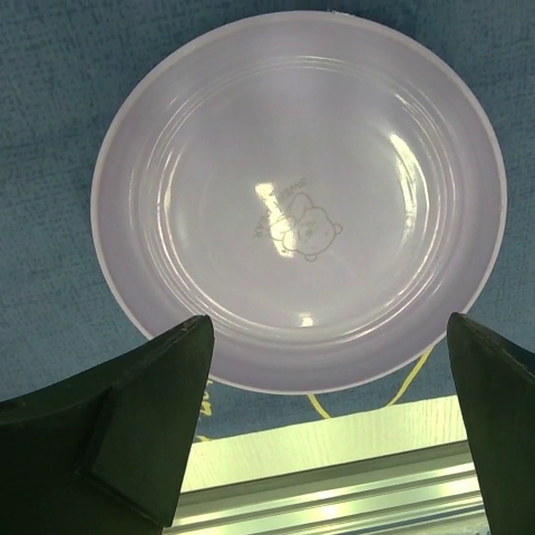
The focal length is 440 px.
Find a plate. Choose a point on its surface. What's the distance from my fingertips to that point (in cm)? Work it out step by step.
Where the fingertips would meet: pixel (328, 324), depth ≈ 14.9 cm
Plate: pixel (299, 186), depth ≈ 22.2 cm
Ahead = object depth - fingertip depth = 22.2 - 14.9 = 7.3 cm
Right of the fingertips ≈ -1.4 cm
Down from the fingertips ≈ -6.1 cm
Distance = sqrt(ahead^2 + right^2 + down^2) = sqrt(7.3^2 + (-1.4)^2 + (-6.1)^2) = 9.6 cm
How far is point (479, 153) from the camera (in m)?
0.208
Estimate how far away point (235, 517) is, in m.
0.359
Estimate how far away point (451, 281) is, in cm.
24.7
